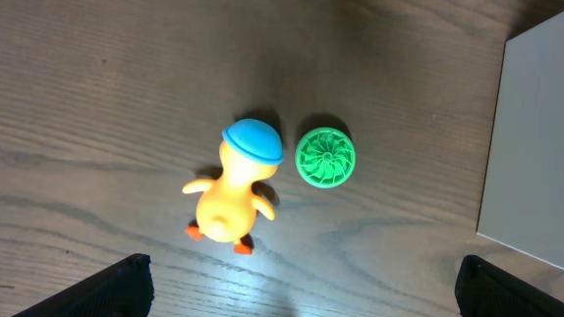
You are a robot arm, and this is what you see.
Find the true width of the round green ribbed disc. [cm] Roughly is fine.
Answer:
5
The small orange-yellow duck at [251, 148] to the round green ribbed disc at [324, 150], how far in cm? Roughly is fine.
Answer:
6
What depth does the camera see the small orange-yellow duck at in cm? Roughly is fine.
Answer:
25
